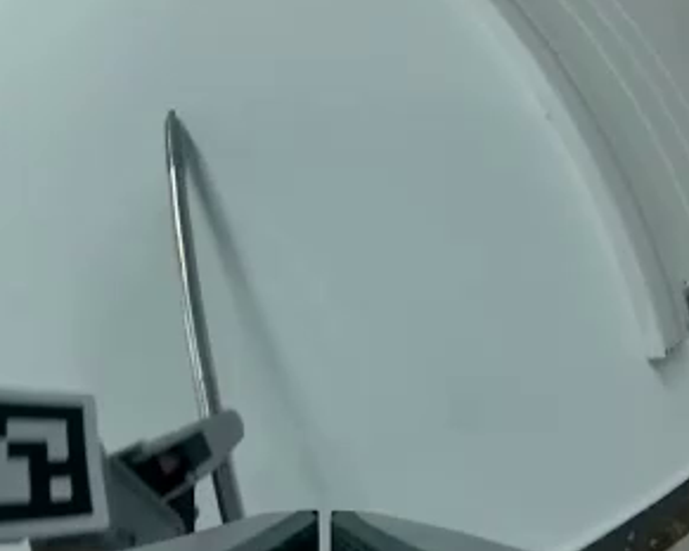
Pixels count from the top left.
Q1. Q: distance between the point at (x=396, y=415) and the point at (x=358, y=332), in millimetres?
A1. Somewhere around 102 millimetres.

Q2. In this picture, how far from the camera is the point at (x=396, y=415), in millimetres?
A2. 374 millimetres or so.

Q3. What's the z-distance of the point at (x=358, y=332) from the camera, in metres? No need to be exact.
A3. 0.39 metres or so.

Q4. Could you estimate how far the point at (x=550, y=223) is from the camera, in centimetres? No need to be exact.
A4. The camera is 43 centimetres from the point at (x=550, y=223).

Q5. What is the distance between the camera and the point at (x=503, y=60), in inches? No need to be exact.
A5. Depth: 19 inches.

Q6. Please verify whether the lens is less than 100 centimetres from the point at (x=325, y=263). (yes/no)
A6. Yes

